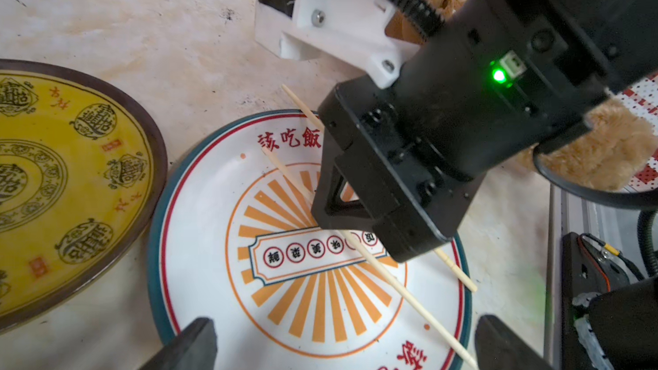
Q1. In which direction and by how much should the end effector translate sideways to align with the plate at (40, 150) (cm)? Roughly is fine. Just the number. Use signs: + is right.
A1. -17

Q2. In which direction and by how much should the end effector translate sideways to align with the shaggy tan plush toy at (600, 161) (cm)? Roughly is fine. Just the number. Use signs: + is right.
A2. 19

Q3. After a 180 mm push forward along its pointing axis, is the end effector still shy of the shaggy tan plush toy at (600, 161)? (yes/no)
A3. no

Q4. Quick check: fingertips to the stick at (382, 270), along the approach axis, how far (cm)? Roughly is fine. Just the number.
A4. 9

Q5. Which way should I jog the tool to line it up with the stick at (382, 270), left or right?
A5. right

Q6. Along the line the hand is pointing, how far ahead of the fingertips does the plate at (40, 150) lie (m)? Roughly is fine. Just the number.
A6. 0.09

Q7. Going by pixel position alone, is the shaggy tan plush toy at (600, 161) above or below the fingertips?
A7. above

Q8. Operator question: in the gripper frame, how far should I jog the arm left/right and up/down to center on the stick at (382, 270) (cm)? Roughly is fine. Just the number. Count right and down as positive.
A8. (3, 6)

